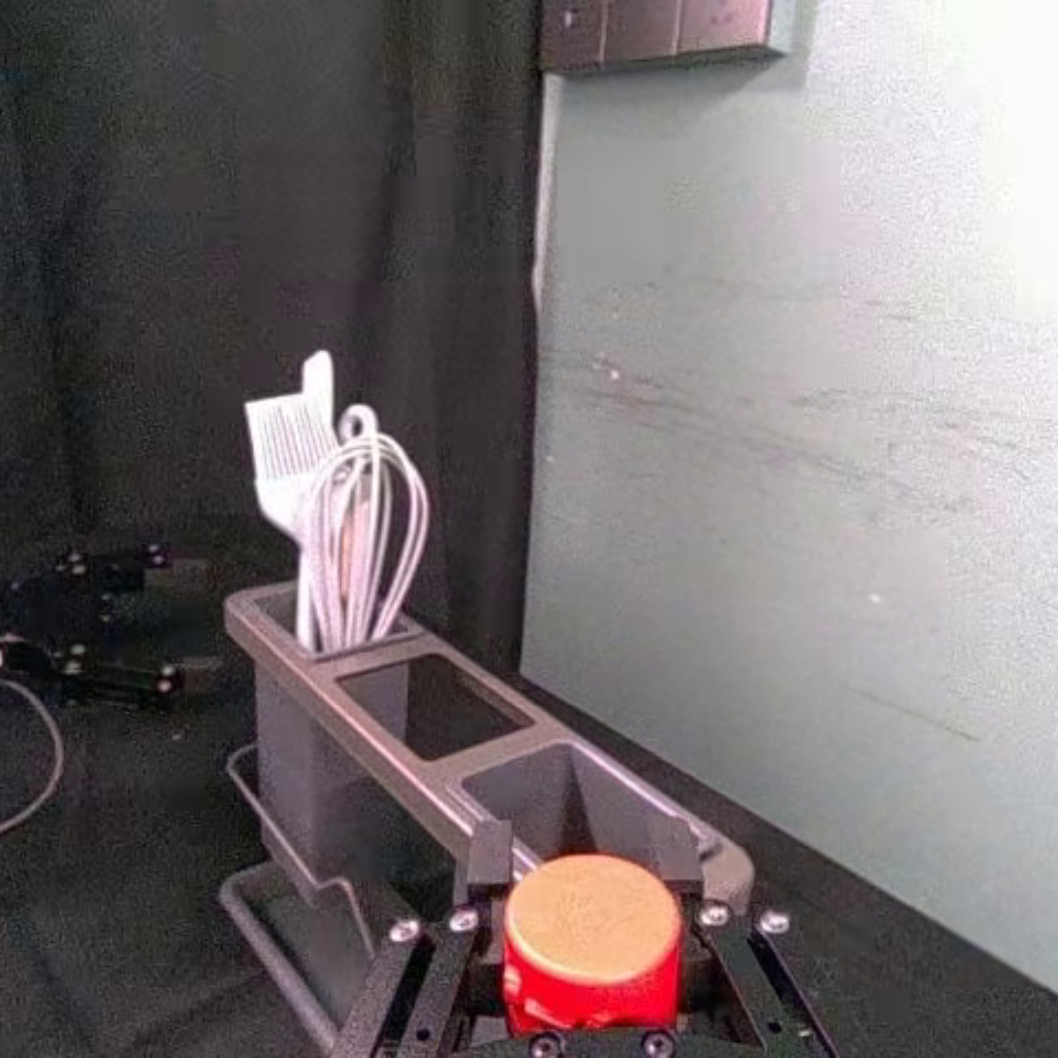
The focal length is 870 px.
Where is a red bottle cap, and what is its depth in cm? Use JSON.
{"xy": [589, 942], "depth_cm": 12.0}
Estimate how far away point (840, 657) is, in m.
0.79
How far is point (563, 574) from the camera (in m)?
1.04
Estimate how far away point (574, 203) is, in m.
0.93
